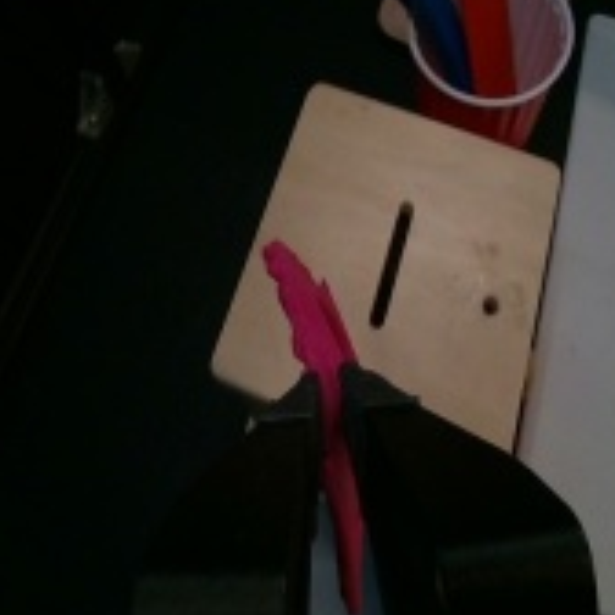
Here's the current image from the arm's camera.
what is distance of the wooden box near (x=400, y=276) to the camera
30.5cm.
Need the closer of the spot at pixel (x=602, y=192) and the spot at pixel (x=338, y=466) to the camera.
The spot at pixel (x=338, y=466).
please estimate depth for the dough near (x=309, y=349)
14.5cm.
